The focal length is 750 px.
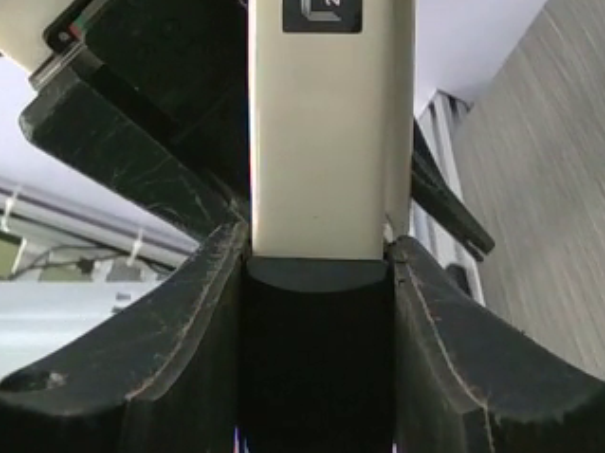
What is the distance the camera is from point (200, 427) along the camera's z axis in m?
0.089

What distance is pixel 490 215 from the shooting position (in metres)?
0.514

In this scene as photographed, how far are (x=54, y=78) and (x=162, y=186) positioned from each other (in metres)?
0.042

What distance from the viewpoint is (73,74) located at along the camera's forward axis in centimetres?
19.9

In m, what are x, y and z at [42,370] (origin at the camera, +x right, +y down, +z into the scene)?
(-0.027, 0.015, 0.080)

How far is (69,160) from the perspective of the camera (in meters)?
0.206

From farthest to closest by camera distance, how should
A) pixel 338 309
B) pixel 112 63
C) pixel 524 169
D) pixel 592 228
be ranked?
pixel 524 169, pixel 592 228, pixel 112 63, pixel 338 309

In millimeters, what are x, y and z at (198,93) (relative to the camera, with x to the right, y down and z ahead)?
(-30, -38, 211)

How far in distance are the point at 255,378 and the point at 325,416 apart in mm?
14

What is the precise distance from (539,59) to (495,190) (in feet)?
0.329

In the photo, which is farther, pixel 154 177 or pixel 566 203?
pixel 566 203

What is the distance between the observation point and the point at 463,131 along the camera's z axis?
0.601 m

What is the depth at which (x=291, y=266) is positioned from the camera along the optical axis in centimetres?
12.8

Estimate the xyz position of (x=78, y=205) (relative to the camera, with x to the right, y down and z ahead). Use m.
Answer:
(-0.228, -0.022, 0.770)

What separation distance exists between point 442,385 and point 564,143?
41.2 cm

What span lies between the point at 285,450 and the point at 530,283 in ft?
1.115

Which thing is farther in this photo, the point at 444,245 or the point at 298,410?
the point at 444,245

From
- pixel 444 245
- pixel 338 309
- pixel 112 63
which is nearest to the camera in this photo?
pixel 338 309

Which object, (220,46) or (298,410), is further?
(220,46)

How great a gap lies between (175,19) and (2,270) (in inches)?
24.17

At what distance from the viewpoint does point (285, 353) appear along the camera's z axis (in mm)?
127

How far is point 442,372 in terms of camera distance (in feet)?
0.258

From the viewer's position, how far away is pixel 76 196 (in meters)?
0.759
